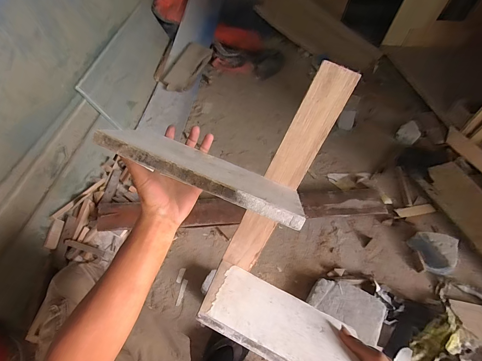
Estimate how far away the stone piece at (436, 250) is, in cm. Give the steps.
Edges: (407, 244), (458, 244)
Actual size ≈ 17.3 cm
Apparent size = 458 - 407 = 51 px
Focal length ≈ 270 px
Distance from the camera = focal length * actual size / apparent size = 270 * 17.3 / 51 = 91.6 cm
